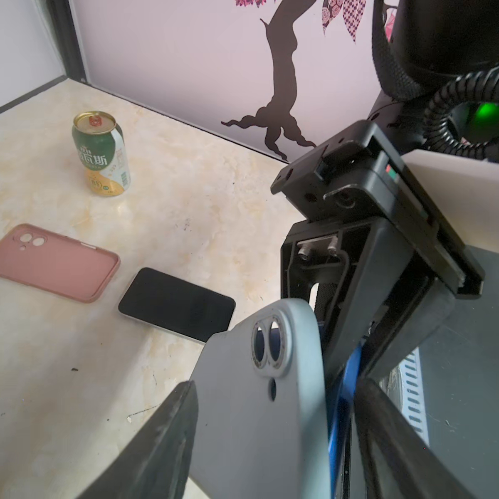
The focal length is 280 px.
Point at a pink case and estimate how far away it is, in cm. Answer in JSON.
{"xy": [63, 265], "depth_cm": 38.7}
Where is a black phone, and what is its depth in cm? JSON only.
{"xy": [163, 300], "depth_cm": 38.8}
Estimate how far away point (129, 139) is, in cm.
57.9
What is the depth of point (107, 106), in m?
0.627
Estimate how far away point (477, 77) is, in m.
0.104
